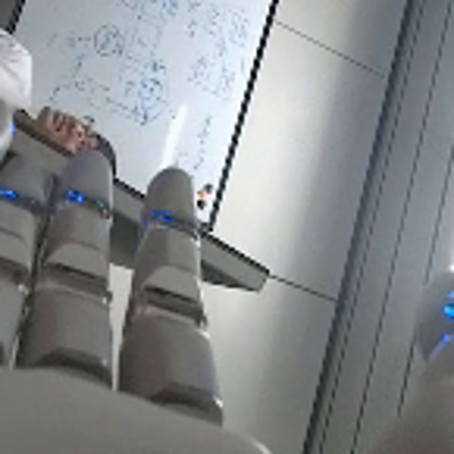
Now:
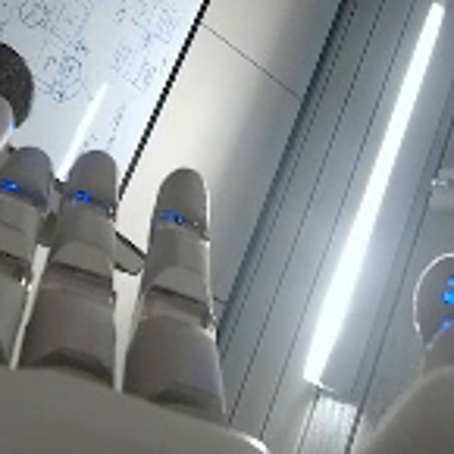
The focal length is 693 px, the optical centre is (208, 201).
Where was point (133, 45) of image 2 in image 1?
[208, 55]
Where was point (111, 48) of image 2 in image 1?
[187, 62]
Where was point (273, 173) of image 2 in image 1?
[369, 159]
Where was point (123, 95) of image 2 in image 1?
[206, 107]
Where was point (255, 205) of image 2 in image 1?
[354, 191]
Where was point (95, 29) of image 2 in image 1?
[169, 46]
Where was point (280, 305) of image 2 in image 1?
[395, 294]
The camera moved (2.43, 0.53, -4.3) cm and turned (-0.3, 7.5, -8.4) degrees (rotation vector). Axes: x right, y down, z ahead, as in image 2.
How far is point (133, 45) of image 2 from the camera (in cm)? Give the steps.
Match in image 1: (208, 55)
Lens distortion: small, but non-square pixels can throw off triangulation
Depth by eye: about 230.8 cm
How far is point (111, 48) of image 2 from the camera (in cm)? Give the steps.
Match in image 1: (187, 62)
Lens distortion: small, but non-square pixels can throw off triangulation
Depth by eye: about 227.0 cm
